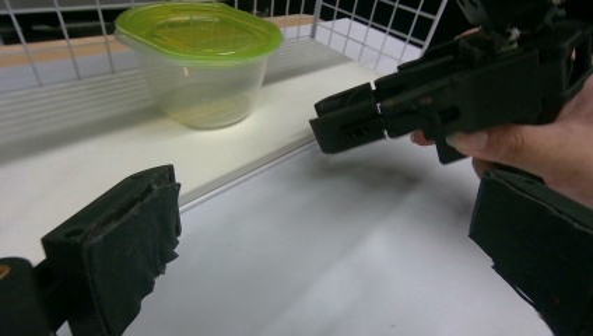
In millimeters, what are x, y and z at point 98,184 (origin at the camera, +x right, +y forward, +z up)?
(-113, 171, -9)

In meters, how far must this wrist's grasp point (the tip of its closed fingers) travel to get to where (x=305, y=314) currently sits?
0.076

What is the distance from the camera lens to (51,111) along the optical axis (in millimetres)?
210

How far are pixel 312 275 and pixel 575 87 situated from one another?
157 mm

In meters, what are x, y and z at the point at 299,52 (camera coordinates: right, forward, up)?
(0.004, 0.366, 0.140)

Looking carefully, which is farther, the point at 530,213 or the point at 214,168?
the point at 214,168

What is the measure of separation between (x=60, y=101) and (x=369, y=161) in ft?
0.788

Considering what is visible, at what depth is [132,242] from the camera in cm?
6.6

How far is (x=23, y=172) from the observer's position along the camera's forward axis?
0.549ft

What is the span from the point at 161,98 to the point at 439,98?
18.2 centimetres

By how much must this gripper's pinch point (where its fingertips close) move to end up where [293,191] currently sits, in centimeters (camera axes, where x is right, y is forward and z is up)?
(-1.2, 10.1, -0.9)

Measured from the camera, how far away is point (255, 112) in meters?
0.254

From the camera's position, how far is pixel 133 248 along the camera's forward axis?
67 mm

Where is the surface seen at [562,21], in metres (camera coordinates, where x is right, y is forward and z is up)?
(0.128, 0.146, 0.071)

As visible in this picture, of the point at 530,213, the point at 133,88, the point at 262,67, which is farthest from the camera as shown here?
the point at 133,88

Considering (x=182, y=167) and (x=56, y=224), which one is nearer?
(x=56, y=224)

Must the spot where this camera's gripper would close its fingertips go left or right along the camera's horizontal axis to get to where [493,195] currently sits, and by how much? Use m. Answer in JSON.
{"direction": "right", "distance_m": 0.045}

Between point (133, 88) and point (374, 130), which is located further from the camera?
point (133, 88)

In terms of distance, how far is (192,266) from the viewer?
0.160m

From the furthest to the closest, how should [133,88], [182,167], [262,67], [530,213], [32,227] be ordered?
[133,88] > [262,67] > [182,167] > [32,227] > [530,213]

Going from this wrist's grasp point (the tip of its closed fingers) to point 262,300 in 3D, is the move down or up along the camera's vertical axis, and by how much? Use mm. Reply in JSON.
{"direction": "down", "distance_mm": 59}

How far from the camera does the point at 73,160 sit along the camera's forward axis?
0.181m

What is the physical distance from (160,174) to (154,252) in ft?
0.066

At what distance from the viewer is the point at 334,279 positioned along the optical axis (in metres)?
0.169

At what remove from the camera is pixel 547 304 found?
7.0 cm

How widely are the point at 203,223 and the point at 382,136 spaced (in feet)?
0.386

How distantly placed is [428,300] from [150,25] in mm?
265
